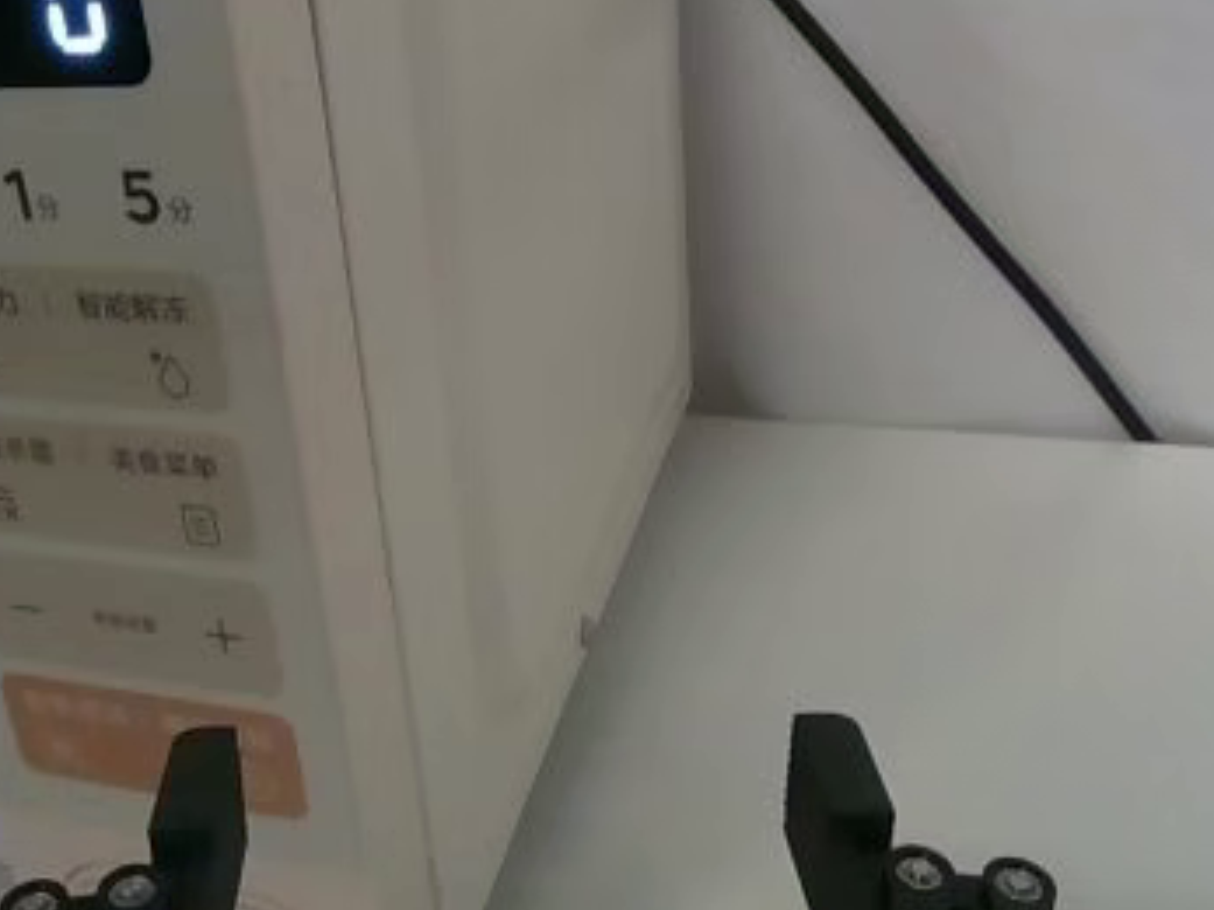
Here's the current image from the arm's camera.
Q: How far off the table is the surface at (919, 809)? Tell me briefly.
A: Its height is 0 mm.
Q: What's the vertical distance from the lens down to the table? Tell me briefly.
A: It's 243 mm up.
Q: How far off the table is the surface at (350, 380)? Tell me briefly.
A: Its height is 155 mm.
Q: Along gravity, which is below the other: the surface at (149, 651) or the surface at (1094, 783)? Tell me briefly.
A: It's the surface at (1094, 783).
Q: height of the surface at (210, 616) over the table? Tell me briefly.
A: Its height is 118 mm.
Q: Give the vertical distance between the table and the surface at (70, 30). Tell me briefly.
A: Its height is 213 mm.
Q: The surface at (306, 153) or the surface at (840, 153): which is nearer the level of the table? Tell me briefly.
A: It's the surface at (840, 153).
